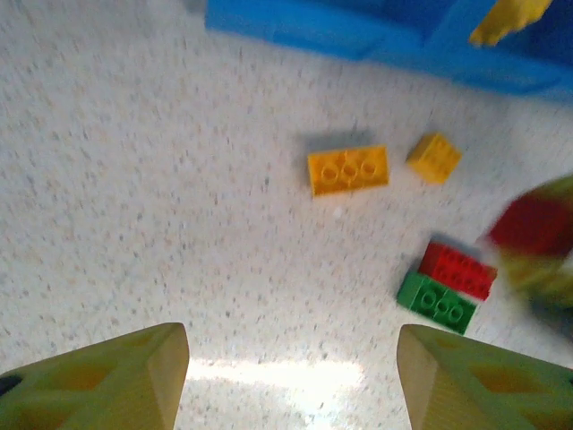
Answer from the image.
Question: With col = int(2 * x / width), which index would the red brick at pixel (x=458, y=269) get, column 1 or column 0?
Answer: Column 1.

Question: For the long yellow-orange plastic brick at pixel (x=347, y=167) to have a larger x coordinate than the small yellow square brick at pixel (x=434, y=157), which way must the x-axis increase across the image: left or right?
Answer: Left.

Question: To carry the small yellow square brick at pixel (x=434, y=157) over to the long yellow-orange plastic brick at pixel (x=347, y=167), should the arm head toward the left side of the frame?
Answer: Yes.

